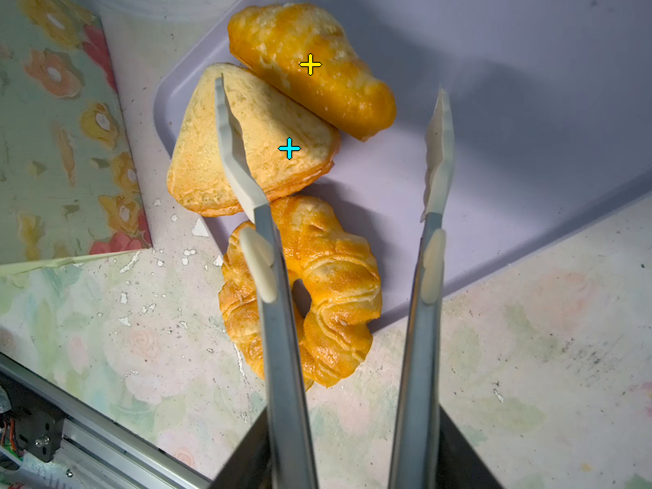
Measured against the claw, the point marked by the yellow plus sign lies left.
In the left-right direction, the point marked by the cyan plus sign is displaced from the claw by four centimetres left.
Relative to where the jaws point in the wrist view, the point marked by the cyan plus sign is seven centimetres up.
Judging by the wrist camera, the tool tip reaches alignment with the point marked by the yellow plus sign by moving up.
